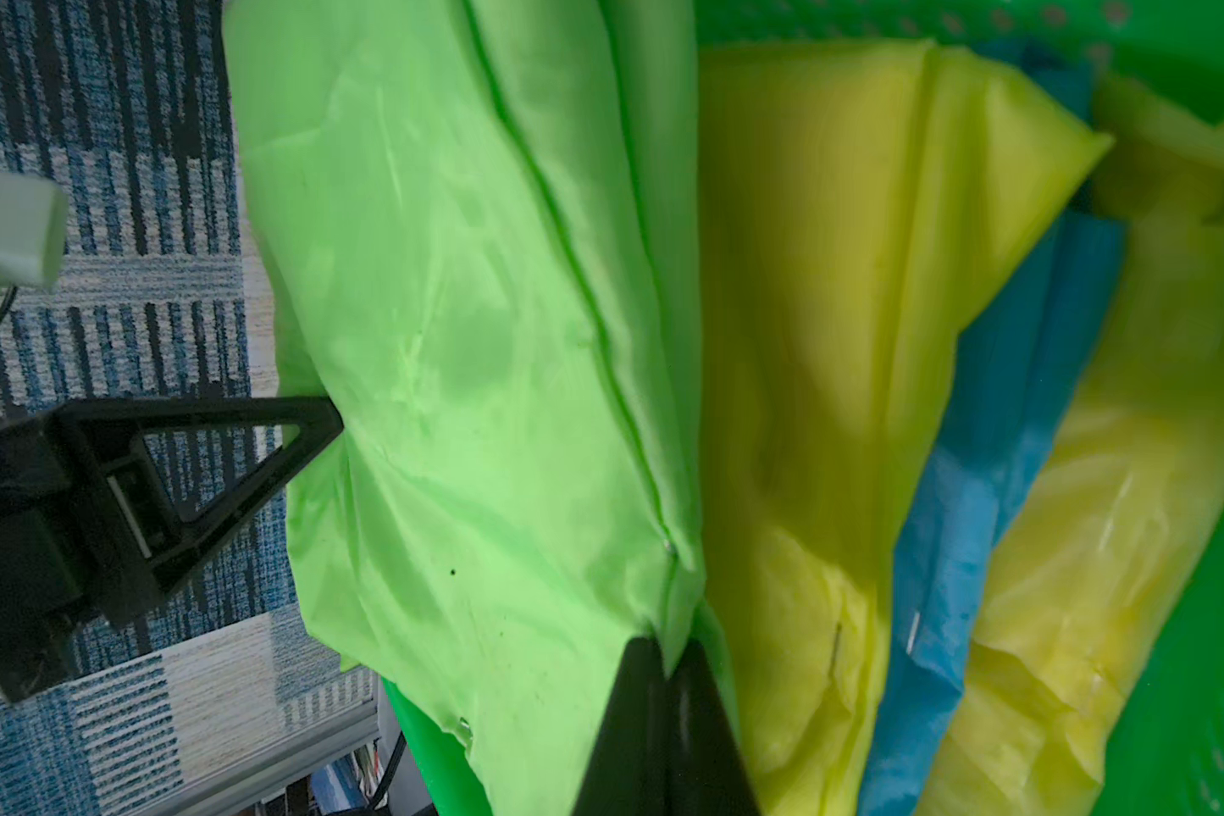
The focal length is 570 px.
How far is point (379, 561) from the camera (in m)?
0.194
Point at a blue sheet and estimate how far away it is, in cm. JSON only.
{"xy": [1025, 343], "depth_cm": 10.0}
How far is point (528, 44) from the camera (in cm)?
7.4
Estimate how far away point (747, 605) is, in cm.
11.5
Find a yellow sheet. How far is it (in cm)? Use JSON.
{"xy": [895, 163], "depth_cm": 8.3}
